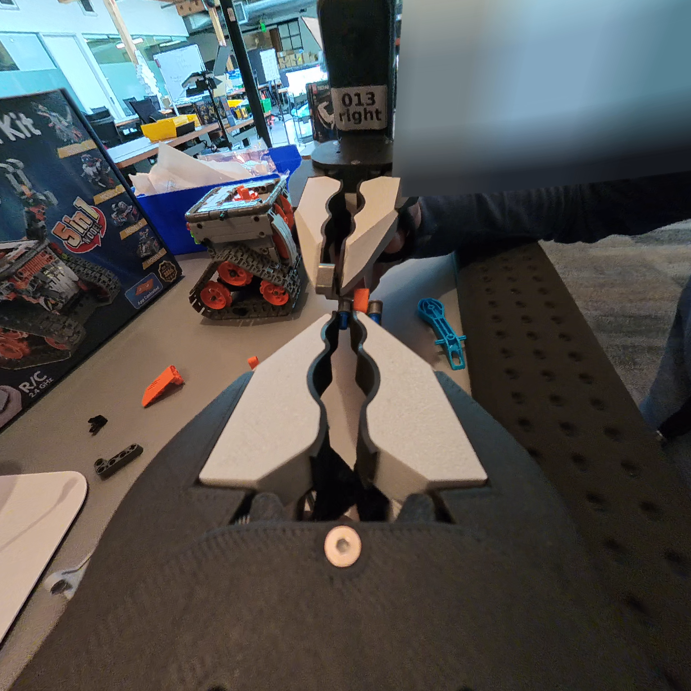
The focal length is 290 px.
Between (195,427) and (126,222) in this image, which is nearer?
(195,427)

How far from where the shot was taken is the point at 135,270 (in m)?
0.385

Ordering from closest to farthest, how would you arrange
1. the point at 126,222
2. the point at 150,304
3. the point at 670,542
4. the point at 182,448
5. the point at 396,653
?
the point at 396,653, the point at 182,448, the point at 670,542, the point at 126,222, the point at 150,304

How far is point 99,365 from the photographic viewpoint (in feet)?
1.085

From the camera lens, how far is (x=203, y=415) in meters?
0.079

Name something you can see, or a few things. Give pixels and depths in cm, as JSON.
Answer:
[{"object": "tabletop", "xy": [209, 347], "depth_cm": 32.5}]

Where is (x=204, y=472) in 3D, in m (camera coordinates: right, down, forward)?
(-0.032, 0.028, 0.065)

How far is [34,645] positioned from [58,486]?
0.325 ft

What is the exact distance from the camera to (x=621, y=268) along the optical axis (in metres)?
1.526

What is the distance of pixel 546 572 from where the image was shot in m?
0.049

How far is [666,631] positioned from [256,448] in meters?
0.184

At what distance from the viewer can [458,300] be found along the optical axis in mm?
317

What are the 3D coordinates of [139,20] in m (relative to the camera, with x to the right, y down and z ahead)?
(-3.473, -5.465, 4.878)

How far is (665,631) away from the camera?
11.8 cm

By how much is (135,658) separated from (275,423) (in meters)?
0.044

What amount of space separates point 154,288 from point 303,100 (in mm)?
5295

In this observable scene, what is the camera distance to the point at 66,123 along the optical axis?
1.009 feet

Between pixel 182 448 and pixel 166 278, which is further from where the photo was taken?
pixel 166 278
